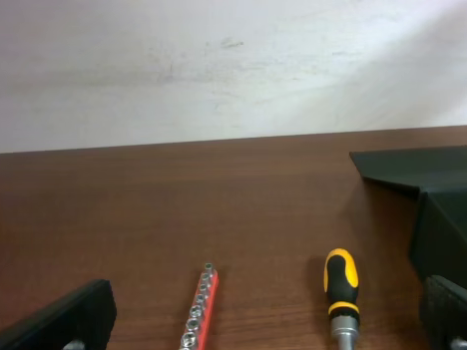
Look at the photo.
### To bring the red socket rail at pixel column 199, row 309 to the yellow-black screwdriver at pixel column 341, row 289, should the robot move it toward the left or the right side of the image?
right

### Down or up — which way should the gripper shift in the frame to approach the red socket rail at pixel column 199, row 309?
down

